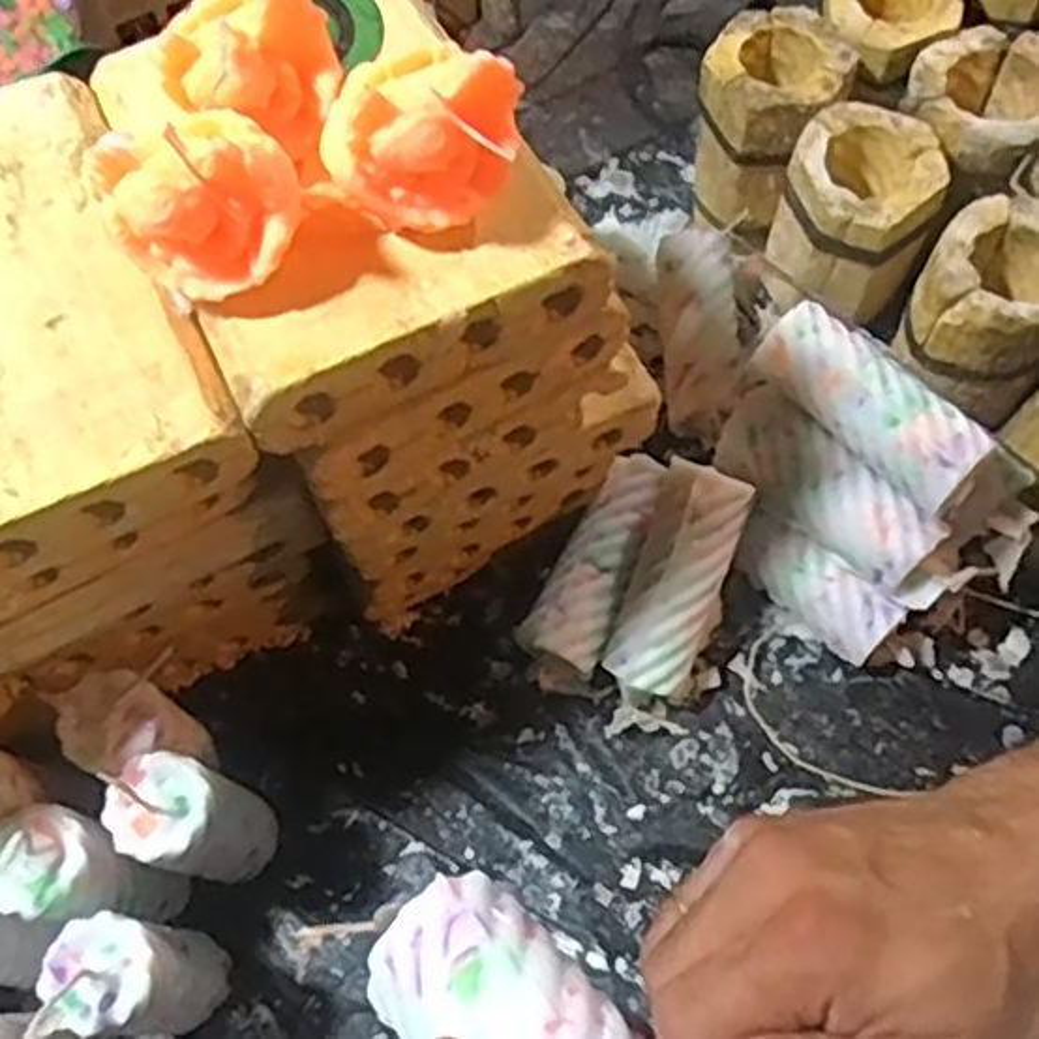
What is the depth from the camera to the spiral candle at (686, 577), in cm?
62.8
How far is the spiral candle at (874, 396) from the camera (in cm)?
59.6
